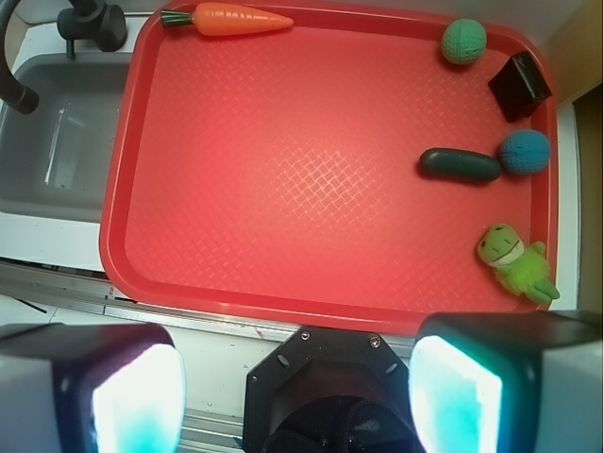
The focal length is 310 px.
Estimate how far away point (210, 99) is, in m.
0.306
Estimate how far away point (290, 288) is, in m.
0.286
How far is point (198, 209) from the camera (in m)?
0.296
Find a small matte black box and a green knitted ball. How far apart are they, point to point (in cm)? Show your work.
Small matte black box: at (520, 87), depth ≈ 25.9 cm
Green knitted ball: at (463, 41), depth ≈ 26.6 cm
Gap in the image plane ≈ 6.5 cm
Depth gap = 26.6 − 25.9 = 0.7 cm
Total distance = √(gap in the image plane² + depth gap²) = √(6.5² + 0.7²) = 6.5 cm
